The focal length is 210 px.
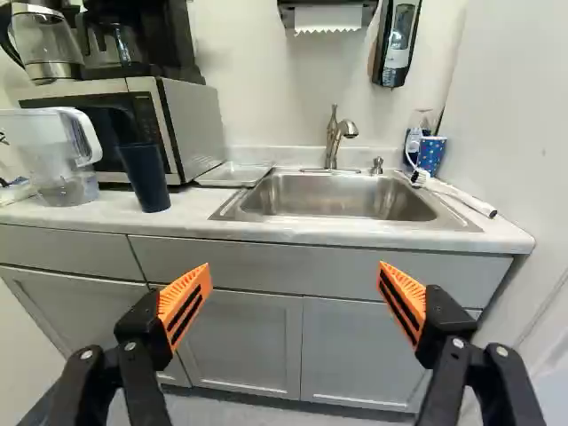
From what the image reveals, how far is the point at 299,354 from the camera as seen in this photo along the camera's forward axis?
682 millimetres

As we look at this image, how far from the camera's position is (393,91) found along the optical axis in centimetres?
83.5

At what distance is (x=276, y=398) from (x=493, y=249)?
89.1 centimetres

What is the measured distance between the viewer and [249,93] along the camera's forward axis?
89.8 centimetres

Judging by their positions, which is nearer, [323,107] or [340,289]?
[340,289]

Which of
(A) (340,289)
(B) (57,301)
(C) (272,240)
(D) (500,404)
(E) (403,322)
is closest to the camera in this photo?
(D) (500,404)

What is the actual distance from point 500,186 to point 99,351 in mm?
760

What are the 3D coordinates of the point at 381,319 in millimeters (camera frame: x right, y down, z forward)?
(239, 261, 564)

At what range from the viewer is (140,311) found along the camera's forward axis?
116 mm

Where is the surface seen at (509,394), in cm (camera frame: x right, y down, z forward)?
(8.8, 6.9, 8.1)

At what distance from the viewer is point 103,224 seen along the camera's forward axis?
51.7 cm

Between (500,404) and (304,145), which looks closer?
(500,404)

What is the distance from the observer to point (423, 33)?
73.8cm

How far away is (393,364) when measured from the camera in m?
0.655

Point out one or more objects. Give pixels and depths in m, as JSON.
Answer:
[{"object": "counter", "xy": [191, 214], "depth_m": 0.548}]

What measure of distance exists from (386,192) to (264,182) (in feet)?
1.577

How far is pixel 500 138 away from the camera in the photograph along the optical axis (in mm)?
525

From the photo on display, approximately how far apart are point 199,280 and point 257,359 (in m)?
0.705
